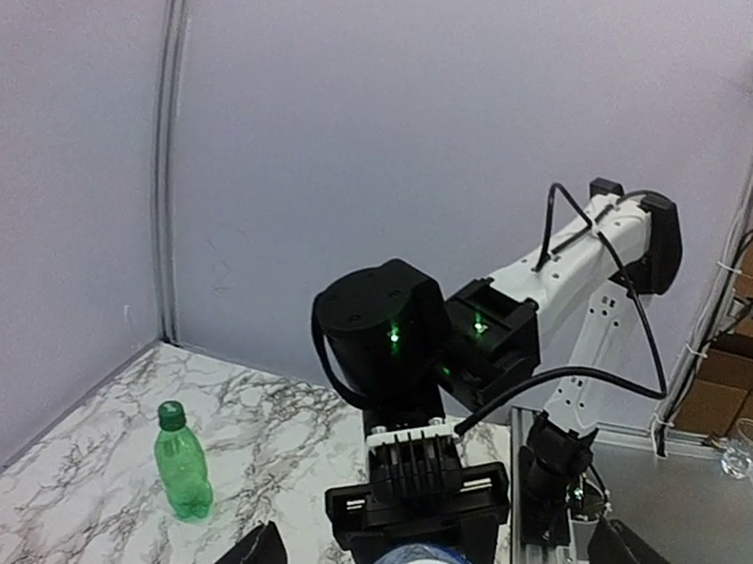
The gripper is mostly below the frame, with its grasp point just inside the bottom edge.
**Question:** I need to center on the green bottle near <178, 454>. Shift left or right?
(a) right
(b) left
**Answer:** (b)

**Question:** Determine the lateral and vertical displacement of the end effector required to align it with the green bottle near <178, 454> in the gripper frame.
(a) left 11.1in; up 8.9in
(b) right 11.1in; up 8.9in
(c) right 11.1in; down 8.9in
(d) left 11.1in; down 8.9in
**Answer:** (d)

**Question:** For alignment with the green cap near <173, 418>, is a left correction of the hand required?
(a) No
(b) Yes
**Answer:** (b)

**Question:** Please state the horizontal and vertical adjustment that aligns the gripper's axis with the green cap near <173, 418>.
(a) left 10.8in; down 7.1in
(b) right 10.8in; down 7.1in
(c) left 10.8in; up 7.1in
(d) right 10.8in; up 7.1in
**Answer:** (a)

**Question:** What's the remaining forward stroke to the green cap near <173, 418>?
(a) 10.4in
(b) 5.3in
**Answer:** (a)

